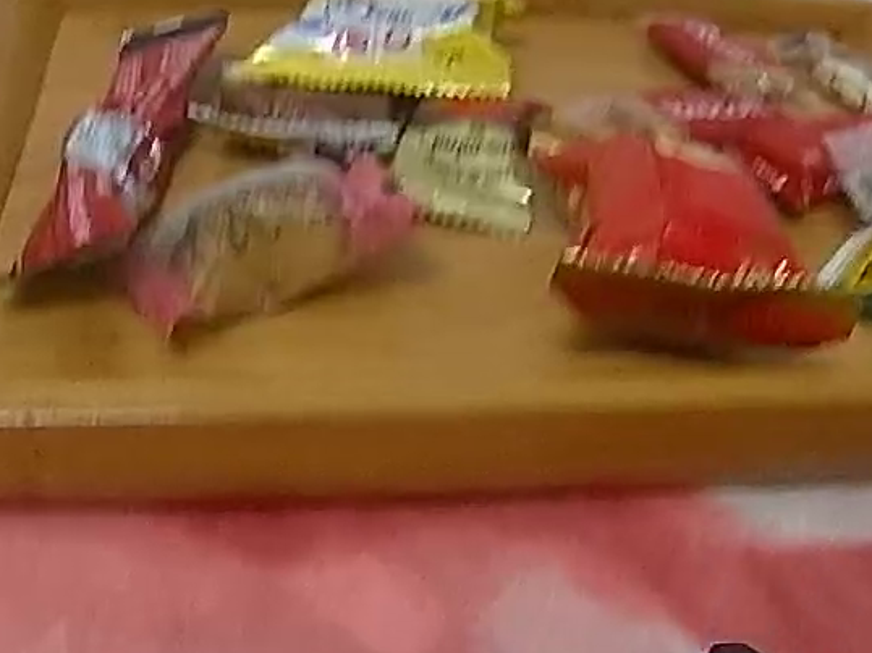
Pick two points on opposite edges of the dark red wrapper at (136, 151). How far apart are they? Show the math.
Real span: about 2.6 cm
Edges: (75, 126), (172, 166)
Span in the image = sqrt((172 - 75)^2 + (166 - 126)^2) = 105 px
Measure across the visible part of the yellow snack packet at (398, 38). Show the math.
Real span: about 6.6 cm
Edges: (278, 31), (504, 46)
Span in the image = sqrt((504 - 278)^2 + (46 - 31)^2) = 226 px
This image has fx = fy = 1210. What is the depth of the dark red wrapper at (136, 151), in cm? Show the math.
Distance = focal length * real span / span in the image = 1210 * 2.6 / 105 = 30.0 cm
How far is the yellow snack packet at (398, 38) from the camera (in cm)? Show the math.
Distance = focal length * real span / span in the image = 1210 * 6.6 / 226 = 35.3 cm
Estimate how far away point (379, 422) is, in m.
0.213
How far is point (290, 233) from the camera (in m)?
0.252
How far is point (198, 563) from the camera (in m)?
0.215
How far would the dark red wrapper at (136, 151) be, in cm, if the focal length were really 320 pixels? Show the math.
Distance = focal length * real span / span in the image = 320 * 2.6 / 105 = 7.9 cm
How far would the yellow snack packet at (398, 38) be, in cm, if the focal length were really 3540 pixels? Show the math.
Distance = focal length * real span / span in the image = 3540 * 6.6 / 226 = 103.4 cm
